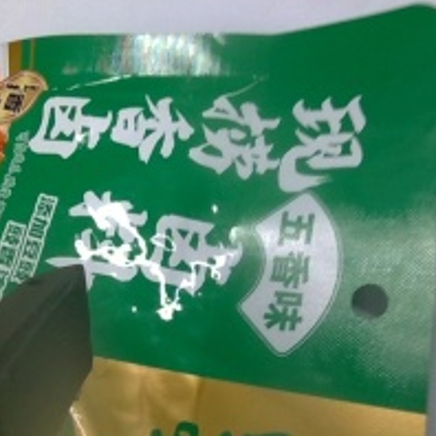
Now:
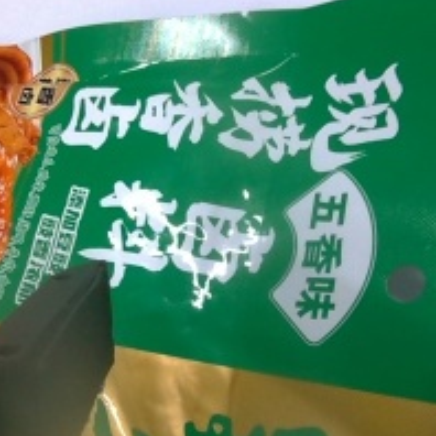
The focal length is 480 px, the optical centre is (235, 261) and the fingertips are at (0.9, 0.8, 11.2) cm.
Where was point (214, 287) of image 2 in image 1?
[183, 297]
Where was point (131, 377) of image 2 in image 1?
[97, 386]
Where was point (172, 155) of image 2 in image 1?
[144, 168]
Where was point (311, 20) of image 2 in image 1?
[280, 47]
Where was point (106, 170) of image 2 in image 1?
[76, 180]
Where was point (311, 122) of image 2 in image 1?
[279, 143]
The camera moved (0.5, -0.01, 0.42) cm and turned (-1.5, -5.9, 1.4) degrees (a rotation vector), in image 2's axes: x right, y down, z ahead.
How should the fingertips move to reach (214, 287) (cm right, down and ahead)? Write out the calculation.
Match in image 1: (183, 297)
Lens distortion: small
Corrected for the turn = (183, 297) rotated by (1.5, 5.9, -1.4) degrees = (233, 285)
Parallax in x = 233 - 214 = 19 px
Pixels from centre = 233 - 235 = -2 px
Depth = (focal length * move right - pixels from centre * move ahead) / parallax = (480 * 0.5 - (-2) * 0.42) / 19 = (240 - (-0.84)) / 19 = 240.84 / 19 = 12.7 cm
Right of the camera = (x - centre x) * depth / focal length = (214 - 235) * 12.7 / 480 = -0.6 cm
Down from the camera = (y - centre y) * depth / focal length = (287 - 261) * 12.7 / 480 = 0.7 cm
Offset = (right, down, depth) - fingertips = (-0.6, 0.7, 12.7) - (0.9, 0.8, 11.2) = (-1.5, -0.1, 1.5) cm
Between the fingers? maybe
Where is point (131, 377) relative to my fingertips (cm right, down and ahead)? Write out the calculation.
Match in image 1: (97, 386)
Lens distortion: small
Corrected for the turn = (97, 386) rotated by (1.5, 5.9, -1.4) degrees = (153, 373)
Parallax in x = 153 - 131 = 22 px
Pixels from centre = 153 - 235 = -82 px
Depth = (focal length * move right - pixels from centre * move ahead) / parallax = (480 * 0.5 - (-82) * 0.42) / 22 = (240 - (-34.44)) / 22 = 274.44 / 22 = 12.5 cm
Right of the camera = (x - centre x) * depth / focal length = (131 - 235) * 12.5 / 480 = -2.7 cm
Down from the camera = (y - centre y) * depth / focal length = (377 - 261) * 12.5 / 480 = 3.0 cm
Offset = (right, down, depth) - fingertips = (-2.7, 3.0, 12.5) - (0.9, 0.8, 11.2) = (-3.6, 2.2, 1.3) cm
Between the fingers? no
